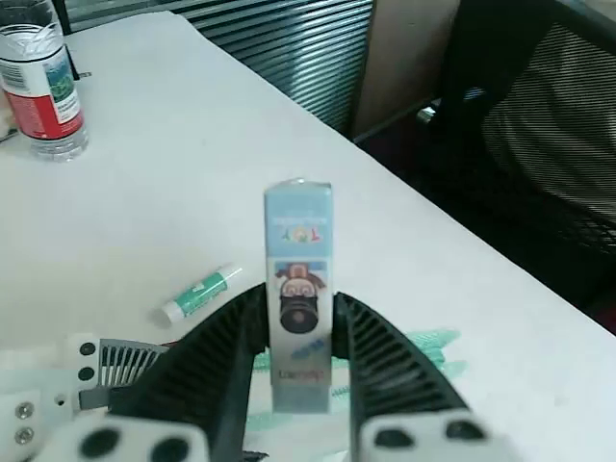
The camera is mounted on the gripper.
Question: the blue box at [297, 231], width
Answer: 1.9 centimetres

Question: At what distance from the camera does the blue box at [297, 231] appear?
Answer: 12.1 centimetres

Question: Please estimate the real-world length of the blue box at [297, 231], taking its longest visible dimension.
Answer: 7.2 centimetres

